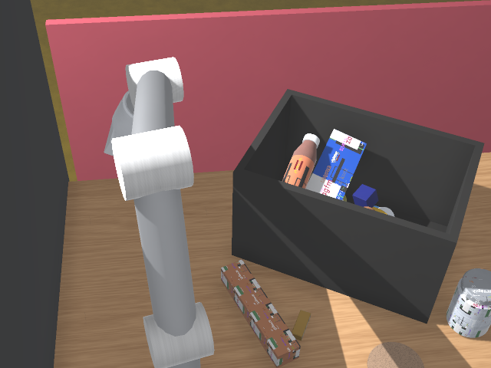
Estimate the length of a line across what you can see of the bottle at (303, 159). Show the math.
Actual size ≈ 4.2 cm
Endpoints: (292, 155), (314, 164)
Size in the image = sqrt((314 - 292)^2 + (164 - 155)^2) = 24 px
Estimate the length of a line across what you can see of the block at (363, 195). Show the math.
Actual size ≈ 4.3 cm
Endpoints: (355, 192), (377, 201)
Size in the image = sqrt((377 - 355)^2 + (201 - 192)^2) = 24 px
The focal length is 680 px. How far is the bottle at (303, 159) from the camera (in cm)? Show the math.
Depth = focal length * actual size / size in the image = 680 * 4.2 / 24 = 119.0 cm
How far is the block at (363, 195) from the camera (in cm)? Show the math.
Depth = focal length * actual size / size in the image = 680 * 4.3 / 24 = 121.8 cm
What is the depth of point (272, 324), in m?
1.16
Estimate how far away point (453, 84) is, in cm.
166.9
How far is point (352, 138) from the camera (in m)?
1.29
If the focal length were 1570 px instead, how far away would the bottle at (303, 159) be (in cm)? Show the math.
Depth = focal length * actual size / size in the image = 1570 * 4.2 / 24 = 274.8 cm
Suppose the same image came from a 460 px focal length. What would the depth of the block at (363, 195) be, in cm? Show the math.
Depth = focal length * actual size / size in the image = 460 * 4.3 / 24 = 82.4 cm
